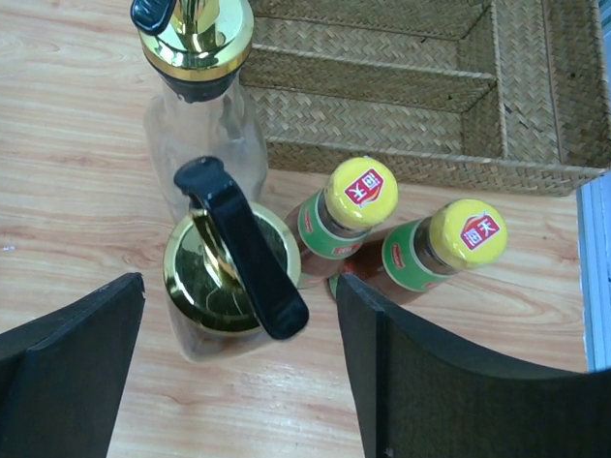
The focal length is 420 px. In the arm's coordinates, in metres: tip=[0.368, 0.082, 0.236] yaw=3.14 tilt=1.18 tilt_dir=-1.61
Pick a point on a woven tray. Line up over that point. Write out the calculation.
Woven tray: at (453, 87)
Spot straight below the gripper: (238, 284)
Gap right in the picture ≈ 0.203 m
Gap up in the picture ≈ 0.215 m
Picture right, in the arm's axes = (cos(yaw), sin(yaw)) = (cos(3.14), sin(3.14)) = (-1.000, 0.002)
Picture up, in the arm's axes = (-sin(yaw), cos(yaw)) = (-0.002, -1.000)
Move = gap right × picture right + gap up × picture up = 0.203 × (-1.000, 0.002) + 0.215 × (-0.002, -1.000) = (-0.203, -0.215) m
Target = tip + move = (0.368, 0.082) + (-0.203, -0.215) = (0.165, -0.133) m
Distance to move = √((-0.203)² + (-0.215)²) = 0.296 m
Lined up to begin with (within 0.02 m)? 0.296 ≥ 0.02, so no
